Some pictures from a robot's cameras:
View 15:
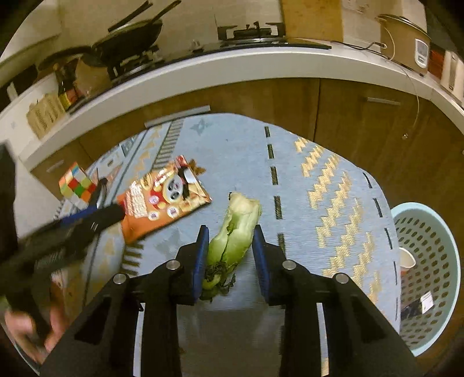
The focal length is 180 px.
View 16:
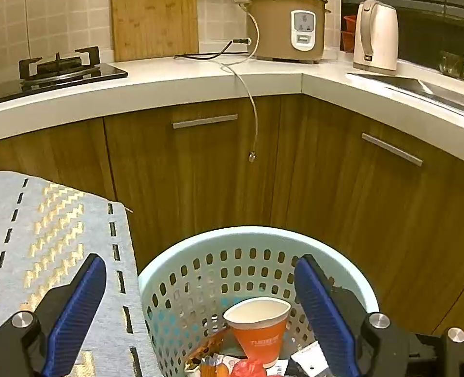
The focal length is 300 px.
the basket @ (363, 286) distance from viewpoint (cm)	30.7
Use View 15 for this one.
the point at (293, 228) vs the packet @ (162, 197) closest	point at (293, 228)
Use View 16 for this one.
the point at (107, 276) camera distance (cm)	24.2
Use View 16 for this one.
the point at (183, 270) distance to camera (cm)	38.4
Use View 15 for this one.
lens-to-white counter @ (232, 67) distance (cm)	25.2
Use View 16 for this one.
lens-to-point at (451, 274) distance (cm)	41.5
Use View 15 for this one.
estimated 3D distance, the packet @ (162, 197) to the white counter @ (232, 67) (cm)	23.7
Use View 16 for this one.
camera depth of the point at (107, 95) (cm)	46.0
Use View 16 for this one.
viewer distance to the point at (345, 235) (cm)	66.2
